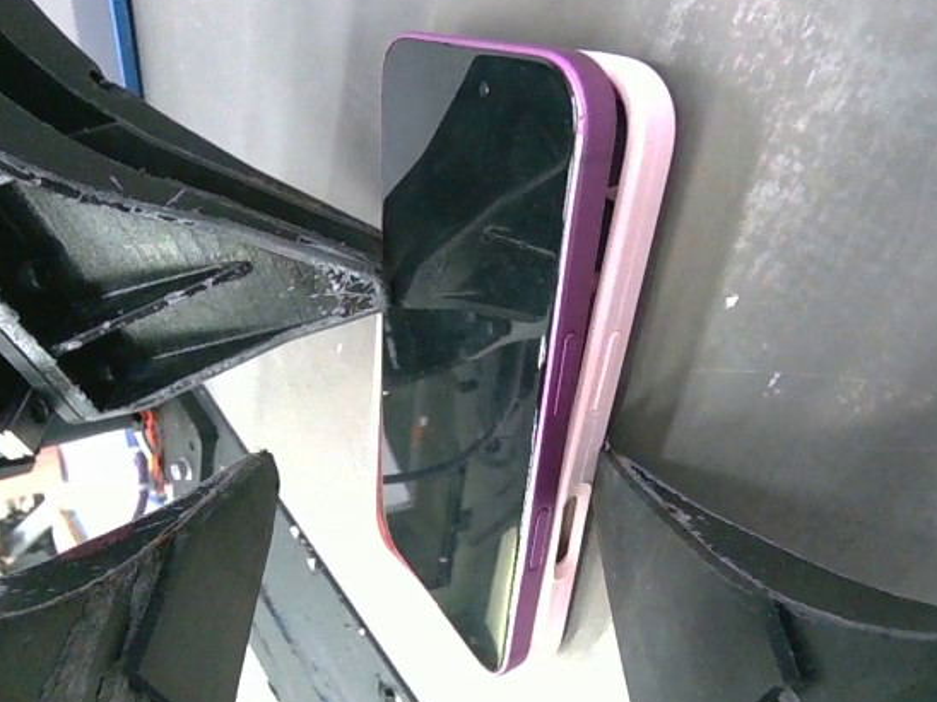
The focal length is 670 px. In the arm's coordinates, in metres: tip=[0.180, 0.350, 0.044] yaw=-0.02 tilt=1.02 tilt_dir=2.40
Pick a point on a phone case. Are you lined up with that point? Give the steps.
Phone case: at (590, 87)
Where the gripper would land, going straight down: (459, 459)
Error right in the image ~ 0.035 m
Error up in the image ~ 0.075 m
Image right, in the arm's axes = (cos(yaw), sin(yaw)) = (cos(-0.02), sin(-0.02)) = (1.000, -0.020)
Image up, in the arm's axes = (-sin(yaw), cos(yaw)) = (0.020, 1.000)
Move = error right * image right + error up * image up = 0.035 * (1.000, -0.020) + 0.075 * (0.020, 1.000) = (0.037, 0.074) m
New position = tip + move = (0.180, 0.350) + (0.037, 0.074) = (0.217, 0.424) m
Length of the move = sqrt(0.037**2 + 0.074**2) = 0.083 m
Lined up (within 0.02 m)? 0.083 >= 0.02, so no
